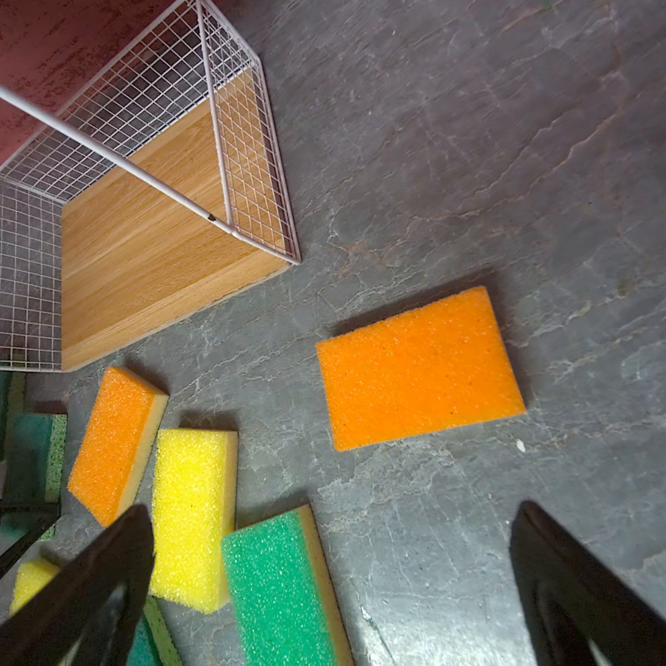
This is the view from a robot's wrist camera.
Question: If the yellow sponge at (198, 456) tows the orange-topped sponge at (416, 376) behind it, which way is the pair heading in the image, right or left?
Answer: left

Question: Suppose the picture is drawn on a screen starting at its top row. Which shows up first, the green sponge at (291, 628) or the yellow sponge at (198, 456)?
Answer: the yellow sponge

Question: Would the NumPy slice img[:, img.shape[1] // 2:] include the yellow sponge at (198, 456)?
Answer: no

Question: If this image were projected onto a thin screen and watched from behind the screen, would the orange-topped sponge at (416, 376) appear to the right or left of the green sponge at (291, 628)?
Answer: left

